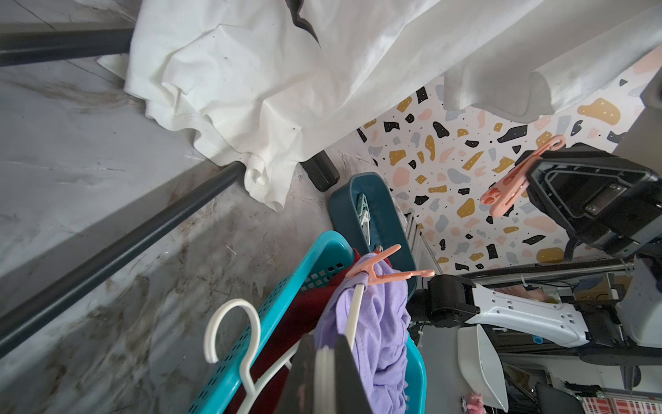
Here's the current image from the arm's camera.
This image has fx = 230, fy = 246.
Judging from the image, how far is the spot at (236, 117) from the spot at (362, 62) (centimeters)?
17.6
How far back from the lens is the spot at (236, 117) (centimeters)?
30.9
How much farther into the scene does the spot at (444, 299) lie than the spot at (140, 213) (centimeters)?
21.1
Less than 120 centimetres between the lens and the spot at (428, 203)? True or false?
true
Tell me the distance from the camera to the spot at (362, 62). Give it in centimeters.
23.5
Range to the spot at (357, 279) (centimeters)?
21.7
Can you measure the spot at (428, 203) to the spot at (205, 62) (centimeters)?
66.3
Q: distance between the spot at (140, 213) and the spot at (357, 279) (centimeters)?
21.7
